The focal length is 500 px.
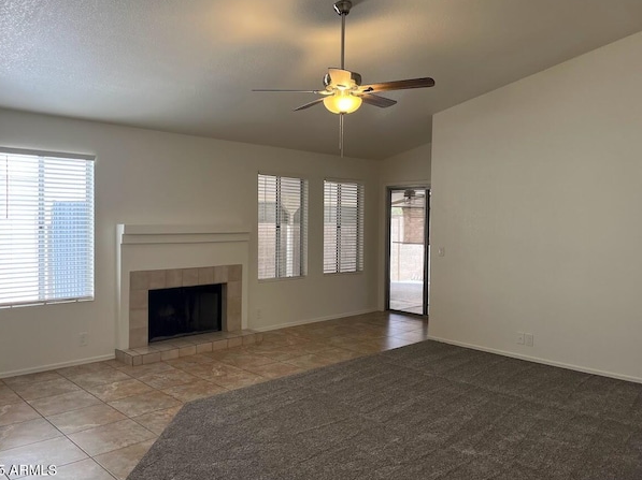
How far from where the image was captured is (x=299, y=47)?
3880 millimetres

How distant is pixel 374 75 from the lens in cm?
460

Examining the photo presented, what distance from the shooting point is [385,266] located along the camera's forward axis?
322 inches

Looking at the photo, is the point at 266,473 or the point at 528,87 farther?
the point at 528,87

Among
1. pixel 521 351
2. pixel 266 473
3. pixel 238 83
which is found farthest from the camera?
pixel 521 351

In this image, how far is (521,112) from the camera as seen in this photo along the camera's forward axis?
5.22 m

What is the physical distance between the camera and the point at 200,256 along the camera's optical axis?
5.79m

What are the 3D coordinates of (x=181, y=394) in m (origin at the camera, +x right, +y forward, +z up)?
(-1.17, 4.16, -1.30)

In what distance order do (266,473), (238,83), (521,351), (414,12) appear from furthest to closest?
(521,351)
(238,83)
(414,12)
(266,473)

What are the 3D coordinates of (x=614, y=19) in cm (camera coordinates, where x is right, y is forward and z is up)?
(243, 411, 182)

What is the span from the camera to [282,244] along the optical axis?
6893mm

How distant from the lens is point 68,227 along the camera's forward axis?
192 inches

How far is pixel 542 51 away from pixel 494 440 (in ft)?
11.2

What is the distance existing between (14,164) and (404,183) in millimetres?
5288

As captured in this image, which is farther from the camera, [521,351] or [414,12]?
[521,351]

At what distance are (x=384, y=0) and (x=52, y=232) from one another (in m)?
3.70

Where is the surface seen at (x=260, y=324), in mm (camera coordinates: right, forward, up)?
(-804, 6604, -1132)

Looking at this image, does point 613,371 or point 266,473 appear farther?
point 613,371

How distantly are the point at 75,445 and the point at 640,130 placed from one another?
17.0ft

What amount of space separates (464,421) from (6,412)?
134 inches

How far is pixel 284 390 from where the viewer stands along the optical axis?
13.9ft

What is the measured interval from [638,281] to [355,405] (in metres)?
2.79

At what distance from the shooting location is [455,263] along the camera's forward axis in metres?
5.82
